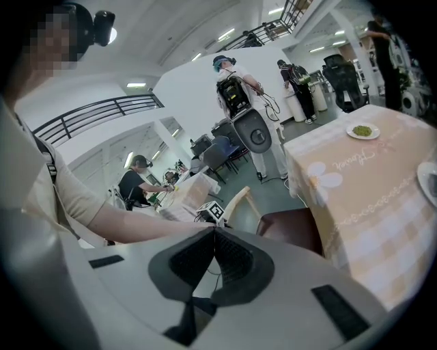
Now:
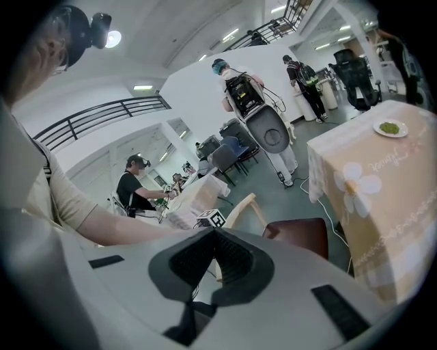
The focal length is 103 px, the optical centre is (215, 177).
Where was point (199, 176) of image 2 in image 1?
[190, 174]
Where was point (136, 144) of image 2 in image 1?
[129, 142]
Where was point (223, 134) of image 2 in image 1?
[215, 133]
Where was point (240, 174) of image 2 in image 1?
[231, 172]
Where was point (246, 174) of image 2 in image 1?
[236, 172]
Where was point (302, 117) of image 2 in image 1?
[292, 118]
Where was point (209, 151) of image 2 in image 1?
[201, 150]
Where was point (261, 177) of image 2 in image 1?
[250, 175]
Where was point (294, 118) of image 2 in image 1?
[284, 119]
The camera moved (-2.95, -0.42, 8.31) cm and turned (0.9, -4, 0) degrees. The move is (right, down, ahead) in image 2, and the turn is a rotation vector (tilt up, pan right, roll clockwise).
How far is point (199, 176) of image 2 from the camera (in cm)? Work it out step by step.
Match in image 1: (190, 174)
Lens distortion: small
Without the rotation = (190, 174) rotated by (-0.9, 4, 0) degrees = (198, 176)
Disparity in x = 198 - 199 = -1 px, too small to triangulate
Depth ~ 231.0 cm
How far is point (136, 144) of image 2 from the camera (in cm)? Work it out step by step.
Match in image 1: (129, 142)
Lens distortion: too large to triangulate
Depth ~ 286.8 cm
